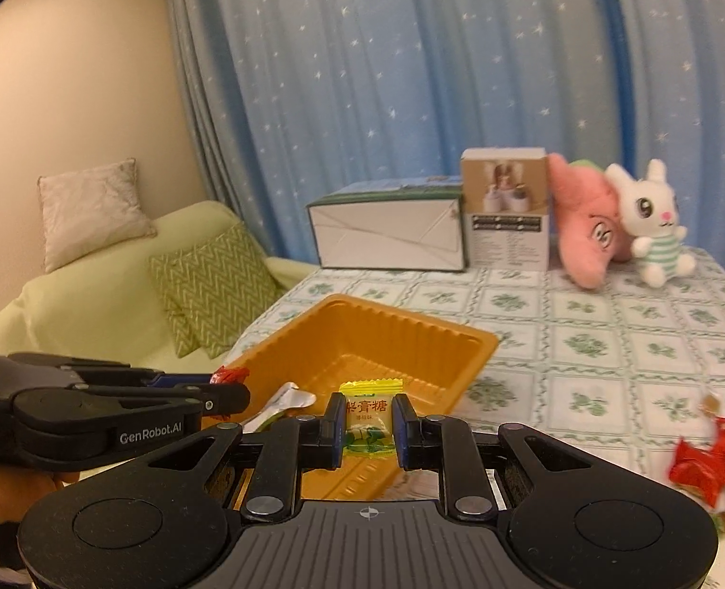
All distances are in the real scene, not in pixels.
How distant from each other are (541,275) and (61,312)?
1343 mm

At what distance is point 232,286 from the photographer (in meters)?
1.186

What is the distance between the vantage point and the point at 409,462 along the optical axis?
90 mm

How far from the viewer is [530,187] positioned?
47.2 cm

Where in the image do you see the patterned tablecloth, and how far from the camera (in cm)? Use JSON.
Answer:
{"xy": [608, 340], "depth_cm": 34.0}

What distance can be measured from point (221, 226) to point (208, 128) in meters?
0.452

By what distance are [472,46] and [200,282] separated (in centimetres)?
107.1

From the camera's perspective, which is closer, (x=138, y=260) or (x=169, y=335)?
(x=138, y=260)

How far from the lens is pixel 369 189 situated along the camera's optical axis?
66.2 centimetres

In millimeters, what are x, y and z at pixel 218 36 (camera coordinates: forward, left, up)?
(1082, 585, 1057)

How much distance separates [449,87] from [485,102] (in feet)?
0.426

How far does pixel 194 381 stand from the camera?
20.1 cm

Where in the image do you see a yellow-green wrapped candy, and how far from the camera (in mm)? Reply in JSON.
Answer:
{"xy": [370, 412], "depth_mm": 133}

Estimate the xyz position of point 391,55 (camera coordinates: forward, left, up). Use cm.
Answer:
(76.0, -7.1, 61.2)

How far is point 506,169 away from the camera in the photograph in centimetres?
47.6

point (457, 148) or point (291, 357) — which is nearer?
point (291, 357)

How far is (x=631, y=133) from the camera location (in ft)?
1.622

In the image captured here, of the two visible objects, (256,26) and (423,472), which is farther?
(256,26)

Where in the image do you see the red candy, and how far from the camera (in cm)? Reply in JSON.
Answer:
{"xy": [230, 375], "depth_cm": 21.8}

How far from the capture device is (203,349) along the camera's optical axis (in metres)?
1.140
